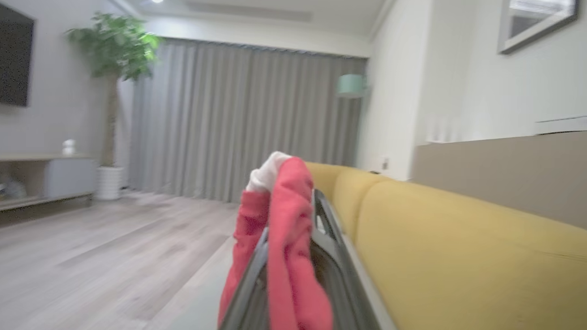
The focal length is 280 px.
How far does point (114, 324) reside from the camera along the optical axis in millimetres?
1072

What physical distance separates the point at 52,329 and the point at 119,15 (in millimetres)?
3469

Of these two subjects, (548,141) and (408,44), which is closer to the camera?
(548,141)

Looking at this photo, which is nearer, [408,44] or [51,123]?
[408,44]

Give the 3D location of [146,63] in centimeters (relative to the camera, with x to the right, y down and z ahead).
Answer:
(-158.1, -109.3, 305.2)

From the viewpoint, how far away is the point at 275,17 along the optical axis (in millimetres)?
3399

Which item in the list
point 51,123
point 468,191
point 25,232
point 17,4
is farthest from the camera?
point 51,123

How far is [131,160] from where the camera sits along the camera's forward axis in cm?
367.8

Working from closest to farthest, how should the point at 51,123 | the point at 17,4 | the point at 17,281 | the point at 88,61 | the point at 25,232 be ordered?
1. the point at 17,281
2. the point at 25,232
3. the point at 17,4
4. the point at 51,123
5. the point at 88,61

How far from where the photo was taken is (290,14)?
326.7cm

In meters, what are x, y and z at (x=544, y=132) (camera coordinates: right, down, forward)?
(0.703, -0.091, 0.757)

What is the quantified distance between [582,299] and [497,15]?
158.2 cm

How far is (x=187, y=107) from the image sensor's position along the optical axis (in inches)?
143.73

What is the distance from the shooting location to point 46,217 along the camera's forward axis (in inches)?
87.49

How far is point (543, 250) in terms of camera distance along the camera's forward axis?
1.389 feet

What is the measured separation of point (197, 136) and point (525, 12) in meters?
3.36

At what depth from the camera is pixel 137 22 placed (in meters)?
3.07

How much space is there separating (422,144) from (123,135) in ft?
11.26

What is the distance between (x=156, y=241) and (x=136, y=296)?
0.77 meters

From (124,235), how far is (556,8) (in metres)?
2.69

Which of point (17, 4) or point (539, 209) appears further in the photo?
point (17, 4)

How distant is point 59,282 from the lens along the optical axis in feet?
4.32

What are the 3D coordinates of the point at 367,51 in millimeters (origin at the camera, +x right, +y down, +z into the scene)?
(897, -1378, 3449)
